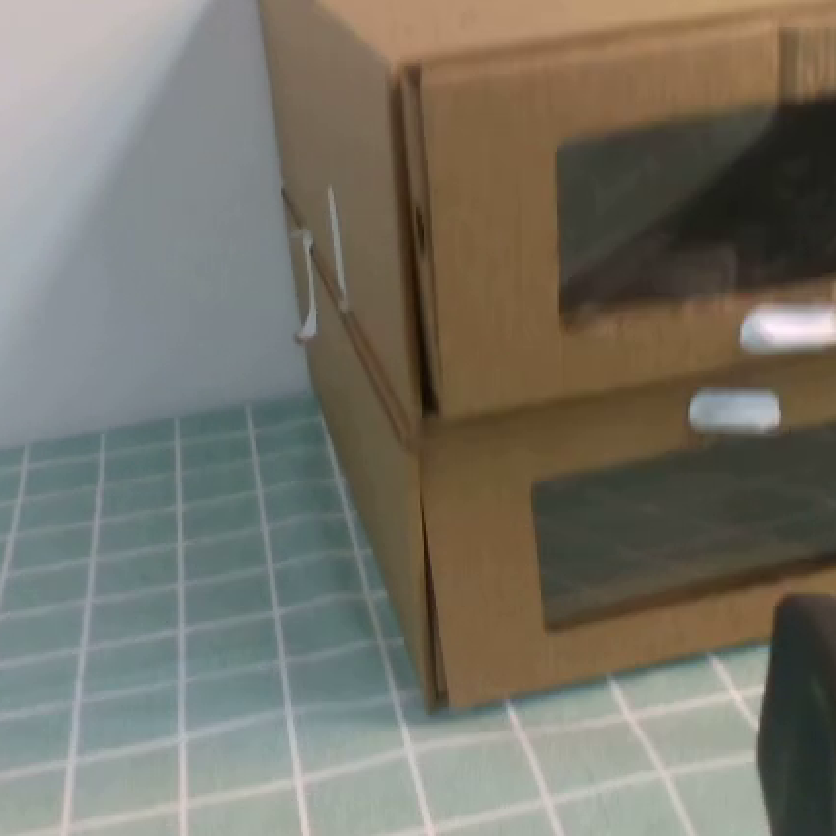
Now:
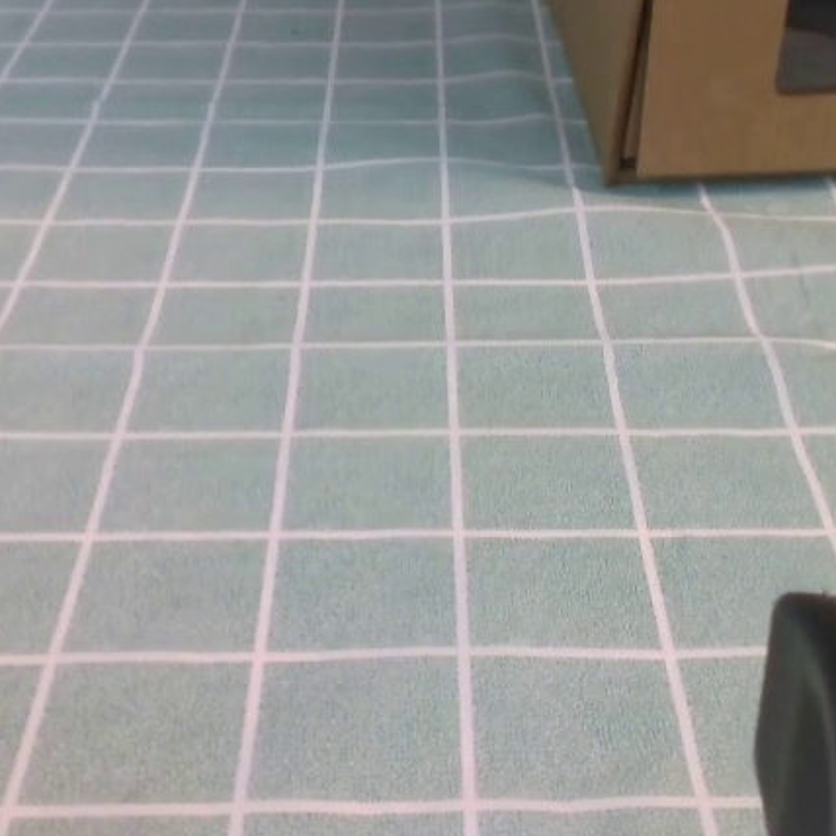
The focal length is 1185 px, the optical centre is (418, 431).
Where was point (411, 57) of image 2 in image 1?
[248, 588]
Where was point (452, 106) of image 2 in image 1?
[289, 641]
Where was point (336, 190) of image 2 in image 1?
[199, 762]
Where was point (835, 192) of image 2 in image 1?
[615, 688]
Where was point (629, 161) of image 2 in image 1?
[443, 694]
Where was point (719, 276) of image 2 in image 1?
[533, 804]
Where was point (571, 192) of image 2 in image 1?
[400, 729]
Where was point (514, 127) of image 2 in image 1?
[345, 658]
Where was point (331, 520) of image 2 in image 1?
out of view
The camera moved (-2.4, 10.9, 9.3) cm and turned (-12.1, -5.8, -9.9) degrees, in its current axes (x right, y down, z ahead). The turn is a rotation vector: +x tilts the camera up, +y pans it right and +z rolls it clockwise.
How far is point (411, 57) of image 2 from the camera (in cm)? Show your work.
Same point in image 1: (248, 588)
Lens distortion: small
Corrected for the turn = (248, 588) rotated by (12.1, 5.8, 9.9) degrees = (367, 316)
Shift in y = 316 - 57 = 259 px
Pixels from centre = 316 - 431 = -115 px
Depth = (focal length * move down - pixels from centre * move ahead) / shift = (1185 * 10.9 - (-115) * 9.3) / 259 = (12916.5 - (-1069.5)) / 259 = 13986 / 259 = 54.0 cm
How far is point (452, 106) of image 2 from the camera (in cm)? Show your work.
Same point in image 1: (289, 641)
Lens distortion: small
Corrected for the turn = (289, 641) rotated by (12.1, 5.8, 9.9) degrees = (398, 375)
Shift in y = 375 - 106 = 269 px
Pixels from centre = 375 - 431 = -56 px
Depth = (focal length * move down - pixels from centre * move ahead) / shift = (1185 * 10.9 - (-56) * 9.3) / 269 = (12916.5 - (-520.8)) / 269 = 13437.3 / 269 = 50.0 cm
